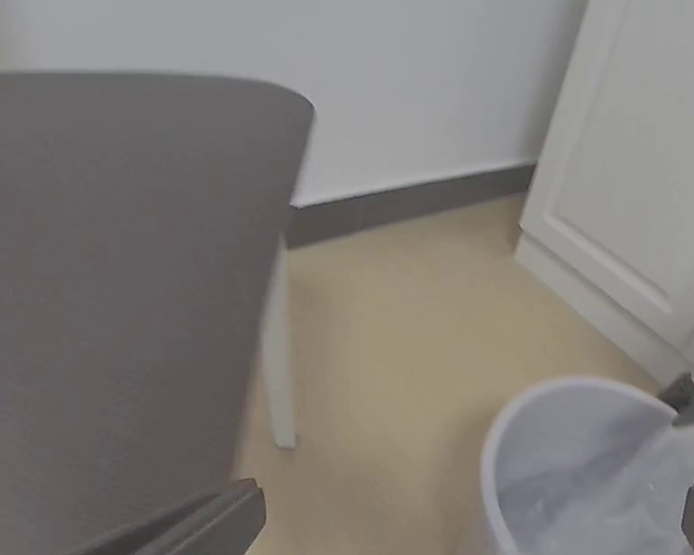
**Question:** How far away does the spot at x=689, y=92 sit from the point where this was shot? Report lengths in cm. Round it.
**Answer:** I'd estimate 50cm.

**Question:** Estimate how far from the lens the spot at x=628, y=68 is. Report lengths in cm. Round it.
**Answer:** About 57cm from the camera.

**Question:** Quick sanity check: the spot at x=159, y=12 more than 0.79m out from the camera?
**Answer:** No.

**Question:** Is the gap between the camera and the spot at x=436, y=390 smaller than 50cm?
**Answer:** No.

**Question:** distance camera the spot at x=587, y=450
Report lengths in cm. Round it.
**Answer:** That's 44cm.

